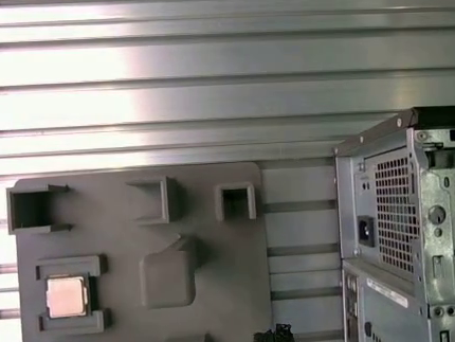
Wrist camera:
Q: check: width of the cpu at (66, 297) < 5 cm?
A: Yes
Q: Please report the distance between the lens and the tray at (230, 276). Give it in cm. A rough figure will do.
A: 37 cm
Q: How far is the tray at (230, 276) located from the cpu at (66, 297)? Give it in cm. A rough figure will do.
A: 14 cm
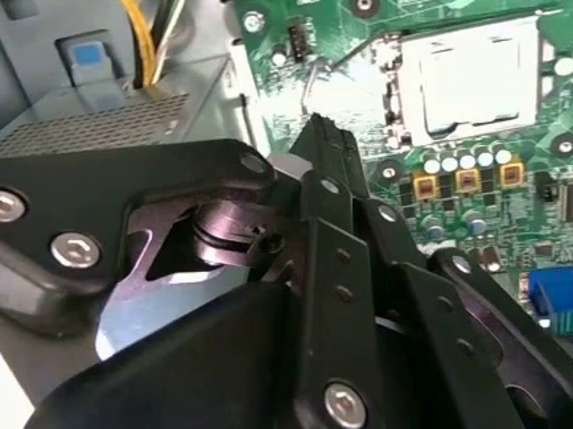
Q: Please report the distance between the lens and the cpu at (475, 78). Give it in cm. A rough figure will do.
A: 20 cm
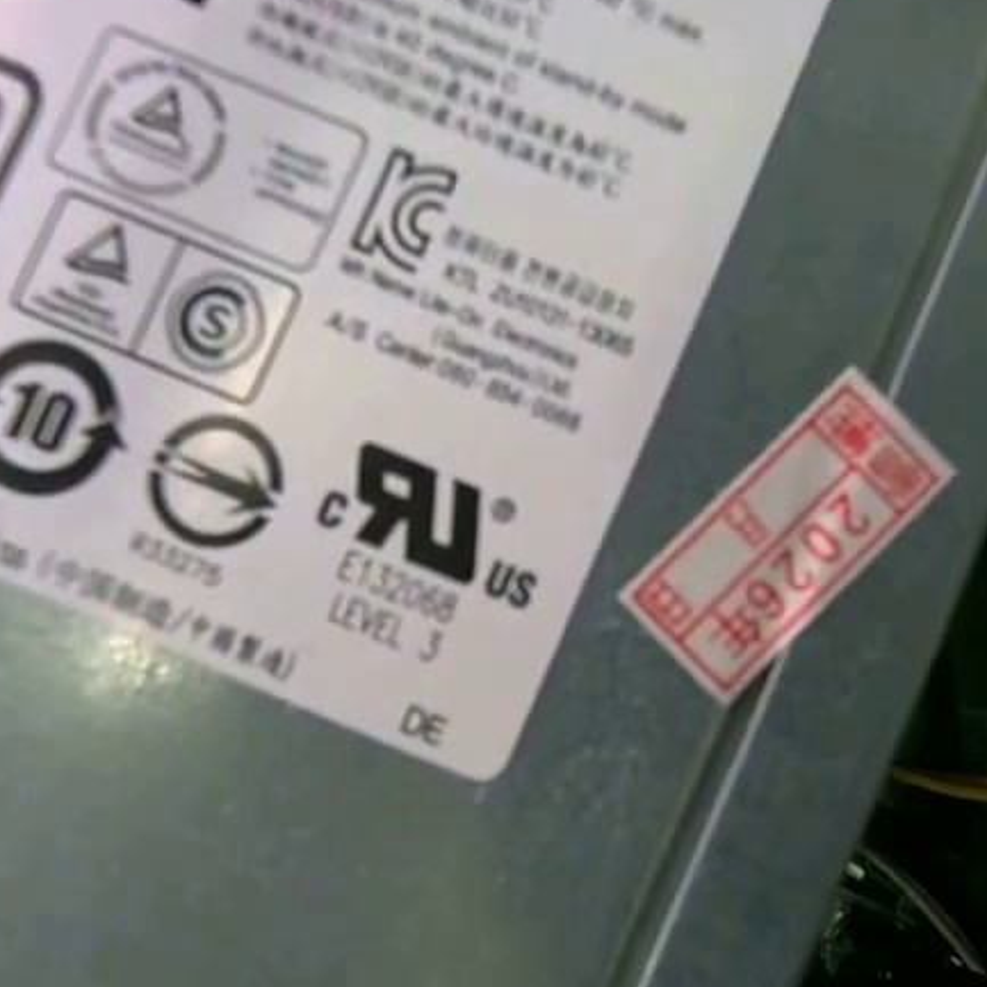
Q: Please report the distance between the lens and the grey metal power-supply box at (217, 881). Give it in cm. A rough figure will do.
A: 4 cm
